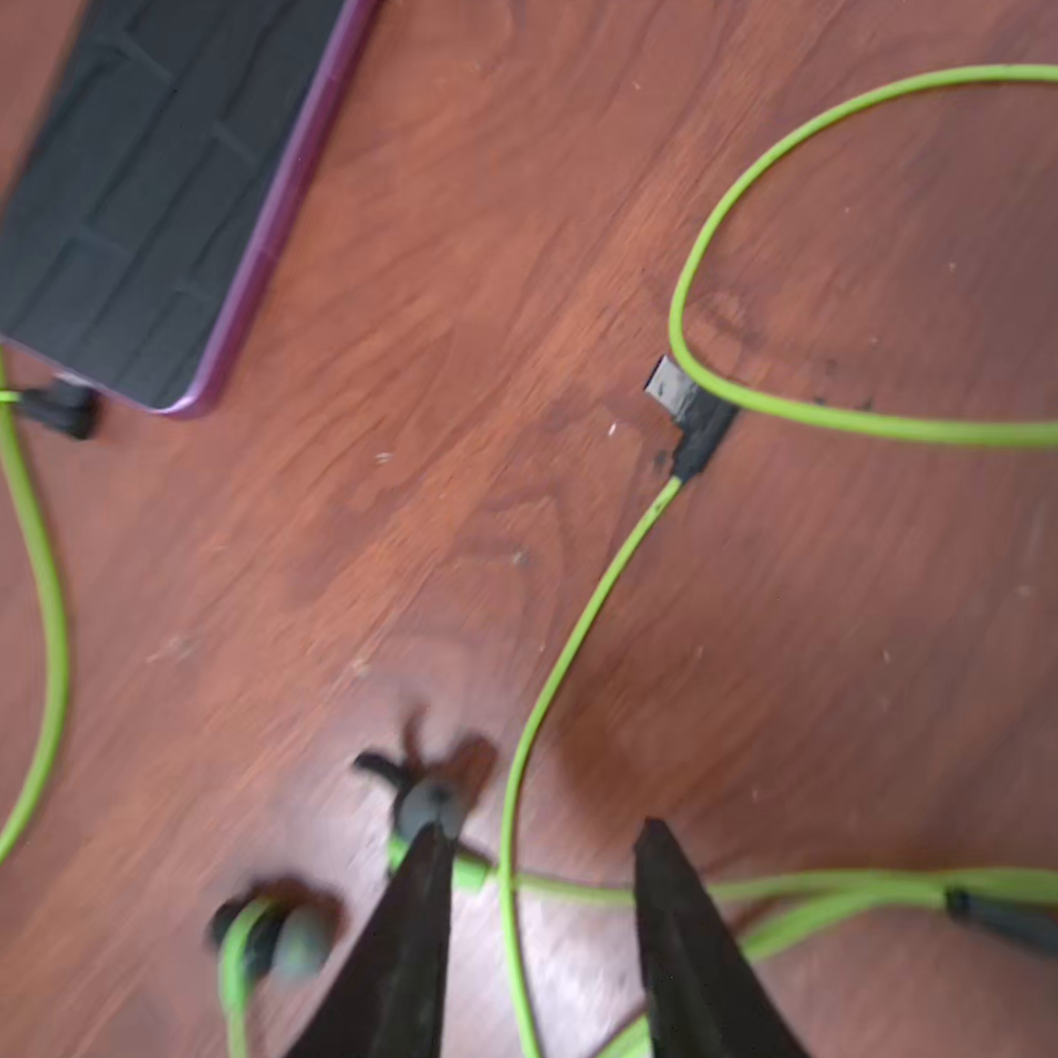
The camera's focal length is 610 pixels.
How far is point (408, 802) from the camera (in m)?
0.121
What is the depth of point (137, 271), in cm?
13.9
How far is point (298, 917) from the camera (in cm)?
12.5
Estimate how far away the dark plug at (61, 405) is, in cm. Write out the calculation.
Physical size ≈ 1.9 cm
Edges: (24, 390), (99, 420)
Size in the image = √((99 − 24)² + (420 − 390)²) = 81 px
Depth = focal length × physical size ÷ size in the image = 610 × 1.9 ÷ 81 = 14.3 cm
